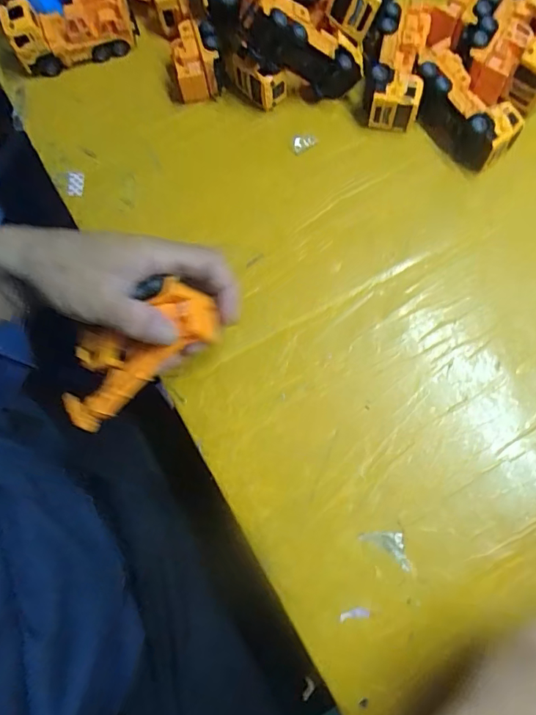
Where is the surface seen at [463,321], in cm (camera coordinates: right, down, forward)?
(15.7, -2.8, 37.7)

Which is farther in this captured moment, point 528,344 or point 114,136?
point 114,136

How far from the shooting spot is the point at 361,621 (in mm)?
324

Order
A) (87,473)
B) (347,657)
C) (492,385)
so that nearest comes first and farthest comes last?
(347,657) → (492,385) → (87,473)

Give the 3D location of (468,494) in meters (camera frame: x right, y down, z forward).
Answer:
(0.151, 0.103, 0.342)

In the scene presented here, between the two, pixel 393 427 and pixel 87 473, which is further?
pixel 87 473

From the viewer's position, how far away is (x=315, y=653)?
32.4 cm

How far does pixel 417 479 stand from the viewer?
1.149 ft

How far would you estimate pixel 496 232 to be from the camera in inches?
15.63

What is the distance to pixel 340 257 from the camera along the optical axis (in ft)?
1.322

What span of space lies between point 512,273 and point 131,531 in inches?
15.07

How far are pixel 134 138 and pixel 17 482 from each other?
0.302 metres

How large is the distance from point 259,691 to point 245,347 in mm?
347

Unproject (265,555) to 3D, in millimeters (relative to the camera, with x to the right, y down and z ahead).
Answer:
(-2, 147, 345)

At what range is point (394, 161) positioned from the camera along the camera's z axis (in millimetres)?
417

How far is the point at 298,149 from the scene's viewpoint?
16.88 inches

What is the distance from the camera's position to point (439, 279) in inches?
15.23

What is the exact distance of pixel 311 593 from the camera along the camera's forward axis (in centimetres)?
33.4

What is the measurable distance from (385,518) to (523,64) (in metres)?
0.373

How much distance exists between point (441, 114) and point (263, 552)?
1.234ft

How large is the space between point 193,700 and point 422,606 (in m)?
0.268

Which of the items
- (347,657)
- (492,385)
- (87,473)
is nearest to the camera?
(347,657)

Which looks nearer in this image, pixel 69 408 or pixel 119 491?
pixel 69 408
